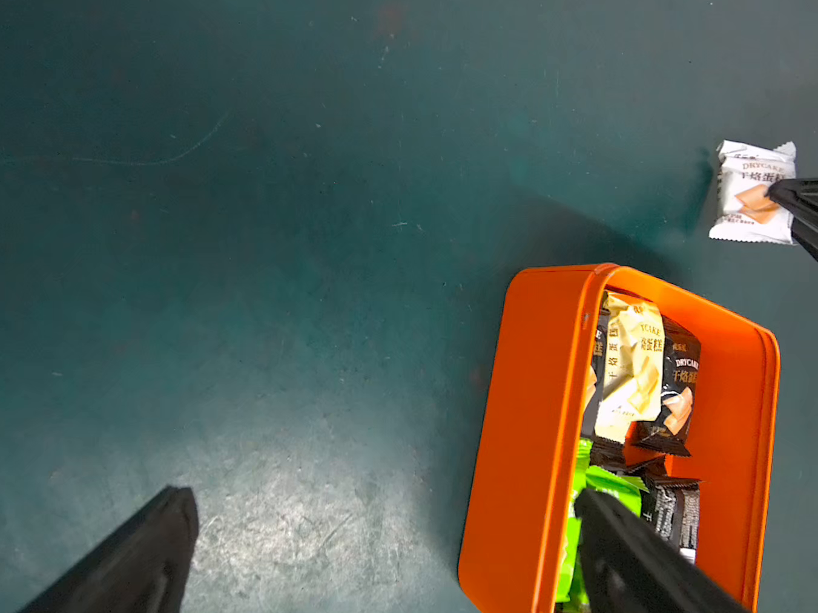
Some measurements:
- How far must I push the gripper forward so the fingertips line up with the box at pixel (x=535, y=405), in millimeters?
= 91
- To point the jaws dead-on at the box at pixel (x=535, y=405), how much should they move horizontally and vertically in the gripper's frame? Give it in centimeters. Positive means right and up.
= [7.2, -5.0]
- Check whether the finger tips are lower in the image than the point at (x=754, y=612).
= no
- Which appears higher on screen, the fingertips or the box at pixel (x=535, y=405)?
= the box at pixel (x=535, y=405)
